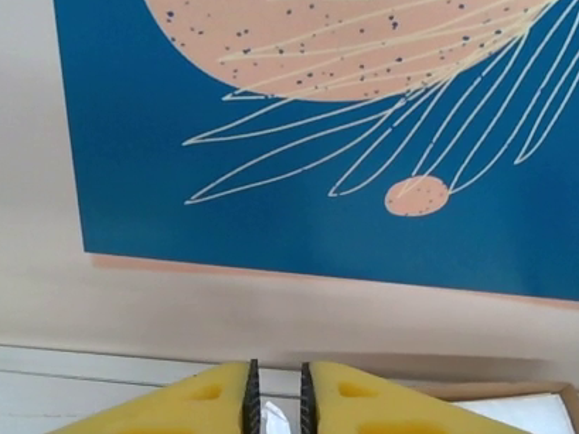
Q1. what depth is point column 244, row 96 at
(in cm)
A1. Somewhere near 25.8 cm.

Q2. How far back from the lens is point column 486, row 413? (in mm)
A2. It's about 431 mm away.

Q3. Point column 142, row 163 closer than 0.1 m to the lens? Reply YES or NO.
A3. NO

